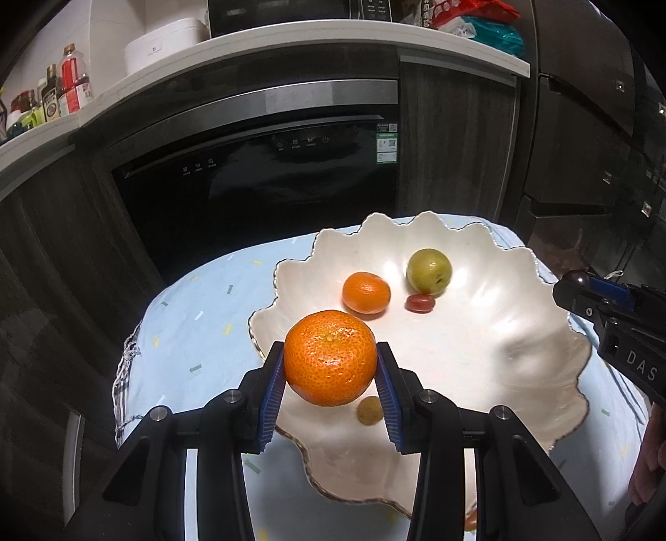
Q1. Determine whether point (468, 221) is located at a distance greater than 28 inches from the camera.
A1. No.

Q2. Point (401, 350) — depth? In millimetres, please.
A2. 221 millimetres, roughly.

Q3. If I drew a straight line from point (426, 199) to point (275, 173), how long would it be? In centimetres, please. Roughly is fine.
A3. 34 centimetres

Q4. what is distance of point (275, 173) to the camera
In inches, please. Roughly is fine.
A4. Around 18 inches.

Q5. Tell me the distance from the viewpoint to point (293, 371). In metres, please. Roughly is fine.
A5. Roughly 0.10 metres from the viewpoint.

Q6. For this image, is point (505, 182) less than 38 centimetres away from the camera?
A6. No.

